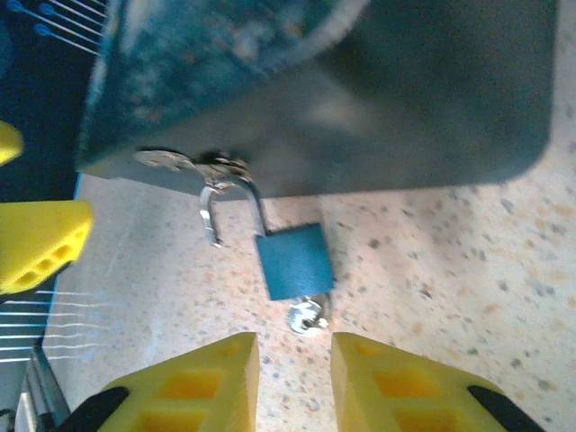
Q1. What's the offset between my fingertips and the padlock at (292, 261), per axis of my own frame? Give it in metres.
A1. The fingertips need to go 0.00 metres left, 0.01 metres up and 0.03 metres forward.

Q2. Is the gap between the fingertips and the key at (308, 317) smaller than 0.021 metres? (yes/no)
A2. No

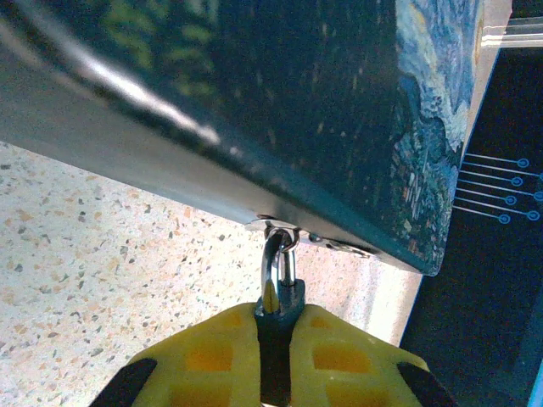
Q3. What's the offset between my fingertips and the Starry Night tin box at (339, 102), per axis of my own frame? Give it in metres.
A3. The fingertips need to go 0.01 metres right, 0.06 metres up and 0.01 metres back.

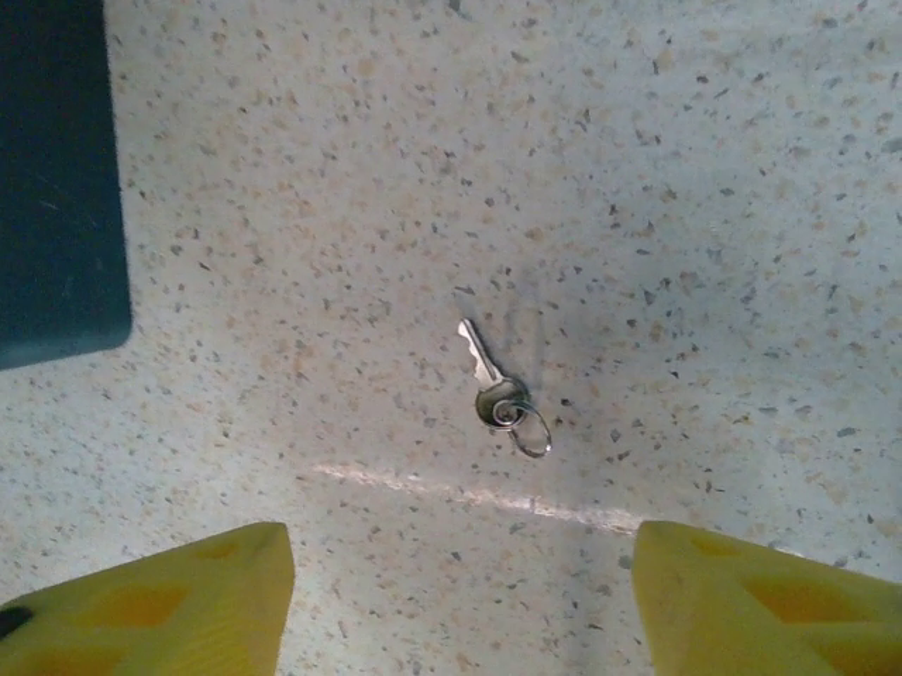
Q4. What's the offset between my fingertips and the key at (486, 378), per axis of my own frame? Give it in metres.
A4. The fingertips need to go 0.01 metres right, 0.00 metres up and 0.06 metres forward.

